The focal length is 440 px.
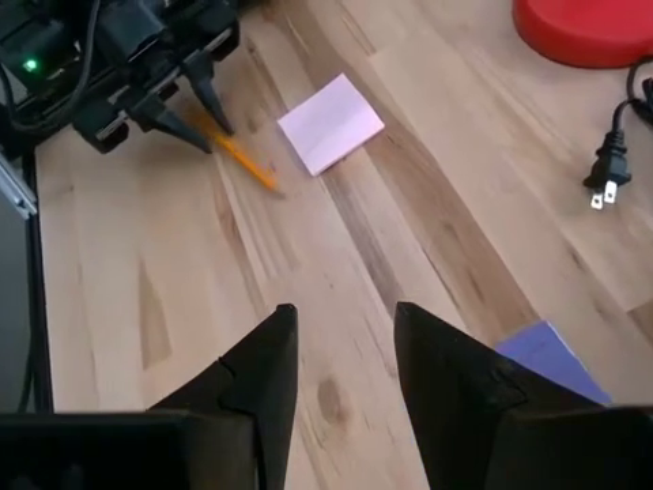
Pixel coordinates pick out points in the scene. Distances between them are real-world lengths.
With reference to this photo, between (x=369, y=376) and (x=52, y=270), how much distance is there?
1.193 feet

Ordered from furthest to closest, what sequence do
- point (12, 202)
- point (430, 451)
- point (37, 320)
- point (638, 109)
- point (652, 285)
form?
point (12, 202) > point (37, 320) > point (638, 109) > point (652, 285) > point (430, 451)

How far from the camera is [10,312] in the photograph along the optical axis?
1.670m

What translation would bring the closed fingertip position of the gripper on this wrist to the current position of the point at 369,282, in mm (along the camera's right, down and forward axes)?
(27, 10, 233)

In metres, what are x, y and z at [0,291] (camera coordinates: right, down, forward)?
(-1.332, 0.192, 1.733)

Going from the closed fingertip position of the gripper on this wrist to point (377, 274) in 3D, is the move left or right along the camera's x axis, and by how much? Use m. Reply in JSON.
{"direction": "right", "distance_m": 0.033}

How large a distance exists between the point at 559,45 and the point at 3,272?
82.96 inches

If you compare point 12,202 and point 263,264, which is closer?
point 263,264

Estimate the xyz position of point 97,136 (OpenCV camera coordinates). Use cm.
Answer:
(-19.9, -9.4, 37.4)

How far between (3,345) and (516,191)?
1.923 meters

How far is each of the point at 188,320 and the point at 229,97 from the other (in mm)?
241

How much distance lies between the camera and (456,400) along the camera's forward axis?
0.073m

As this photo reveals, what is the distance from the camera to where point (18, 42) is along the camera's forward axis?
358mm

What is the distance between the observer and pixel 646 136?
0.317m

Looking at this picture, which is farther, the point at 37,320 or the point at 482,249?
the point at 37,320

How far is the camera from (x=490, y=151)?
1.148 feet

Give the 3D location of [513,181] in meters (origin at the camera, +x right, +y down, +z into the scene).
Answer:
(0.139, -0.047, 0.335)

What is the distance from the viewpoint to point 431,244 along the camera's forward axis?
0.338 m

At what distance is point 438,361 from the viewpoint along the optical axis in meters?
0.078

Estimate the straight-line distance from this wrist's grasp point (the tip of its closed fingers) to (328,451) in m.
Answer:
0.233

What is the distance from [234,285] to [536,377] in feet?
1.082

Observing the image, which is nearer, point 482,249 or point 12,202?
point 482,249

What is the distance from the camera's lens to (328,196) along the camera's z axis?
382mm

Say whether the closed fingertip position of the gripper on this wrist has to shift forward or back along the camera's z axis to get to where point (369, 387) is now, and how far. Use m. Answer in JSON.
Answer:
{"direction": "forward", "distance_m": 0.204}

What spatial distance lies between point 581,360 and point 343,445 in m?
0.163

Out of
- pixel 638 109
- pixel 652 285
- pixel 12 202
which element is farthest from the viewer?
pixel 12 202

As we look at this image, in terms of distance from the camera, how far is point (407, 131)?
381 millimetres
